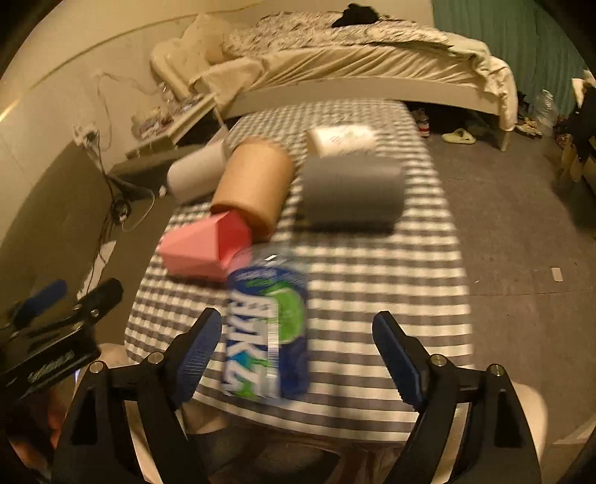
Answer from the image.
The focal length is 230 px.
closer to viewer the spot at [182, 301] vs the spot at [387, 128]	The spot at [182, 301].
more distant of the spot at [154, 148] / the spot at [474, 251]	The spot at [154, 148].
farther of the spot at [355, 229] and the spot at [476, 143]	The spot at [476, 143].
lens-to-spot at [259, 368] distance	0.125 m.
